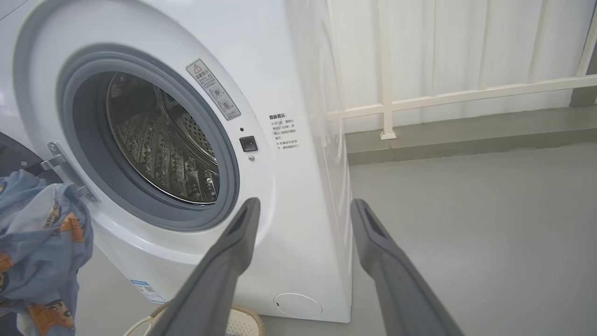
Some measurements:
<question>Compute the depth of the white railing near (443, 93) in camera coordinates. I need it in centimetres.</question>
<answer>96.6 centimetres</answer>
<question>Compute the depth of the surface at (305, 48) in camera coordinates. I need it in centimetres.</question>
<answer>26.0 centimetres</answer>
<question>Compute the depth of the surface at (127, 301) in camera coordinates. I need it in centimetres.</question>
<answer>68.4 centimetres</answer>
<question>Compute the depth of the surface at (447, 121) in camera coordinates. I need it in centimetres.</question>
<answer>109.9 centimetres</answer>
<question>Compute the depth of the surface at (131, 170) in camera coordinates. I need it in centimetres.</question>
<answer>47.6 centimetres</answer>
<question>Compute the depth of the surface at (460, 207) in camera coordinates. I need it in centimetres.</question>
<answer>70.9 centimetres</answer>
